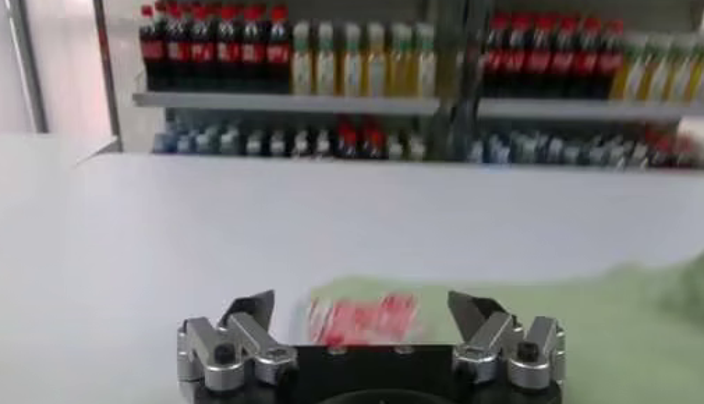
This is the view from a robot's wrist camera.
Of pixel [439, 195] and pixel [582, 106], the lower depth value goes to pixel [439, 195].
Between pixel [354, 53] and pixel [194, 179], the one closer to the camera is pixel [194, 179].
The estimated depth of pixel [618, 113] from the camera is 1387 mm.
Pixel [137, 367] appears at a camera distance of 265 mm.
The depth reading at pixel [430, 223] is 452 mm.
